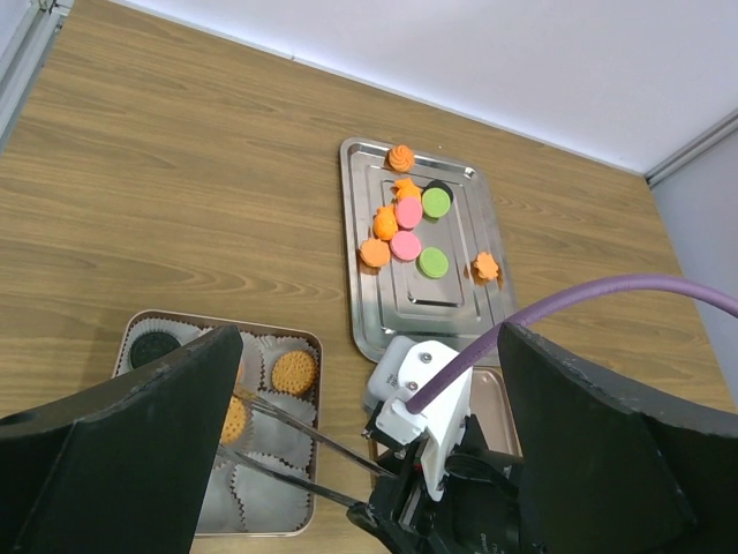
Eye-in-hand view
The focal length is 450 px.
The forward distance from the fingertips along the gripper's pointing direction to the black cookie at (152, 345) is 5 inches.
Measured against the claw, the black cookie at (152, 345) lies left.
